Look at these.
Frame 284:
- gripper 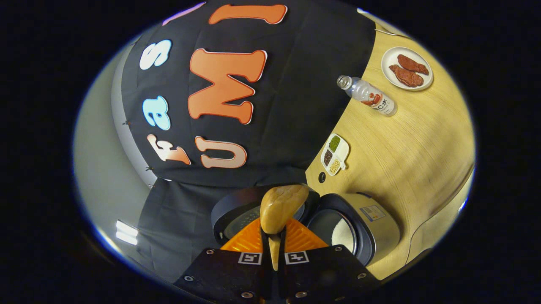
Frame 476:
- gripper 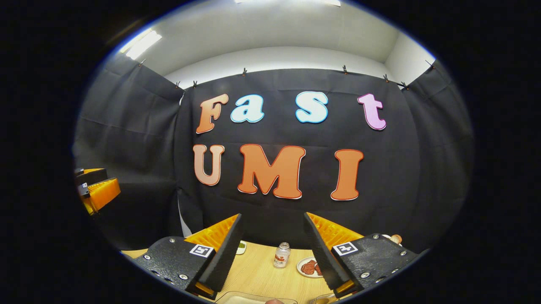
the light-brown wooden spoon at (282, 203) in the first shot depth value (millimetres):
97
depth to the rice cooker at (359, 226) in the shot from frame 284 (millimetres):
156
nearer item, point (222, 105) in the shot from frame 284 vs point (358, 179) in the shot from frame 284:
point (358, 179) in the shot from frame 284
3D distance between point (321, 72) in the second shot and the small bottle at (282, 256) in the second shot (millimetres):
1161
